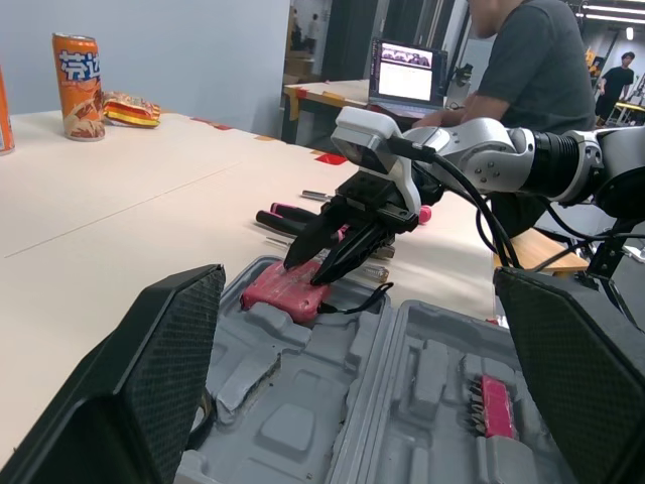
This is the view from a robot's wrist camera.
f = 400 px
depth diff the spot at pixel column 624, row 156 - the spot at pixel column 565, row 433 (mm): 253
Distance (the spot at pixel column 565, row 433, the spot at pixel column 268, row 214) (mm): 381
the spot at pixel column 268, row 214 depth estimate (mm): 432
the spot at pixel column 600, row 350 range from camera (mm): 64
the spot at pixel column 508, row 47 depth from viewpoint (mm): 883
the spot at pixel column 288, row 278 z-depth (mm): 313
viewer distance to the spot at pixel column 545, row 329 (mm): 79
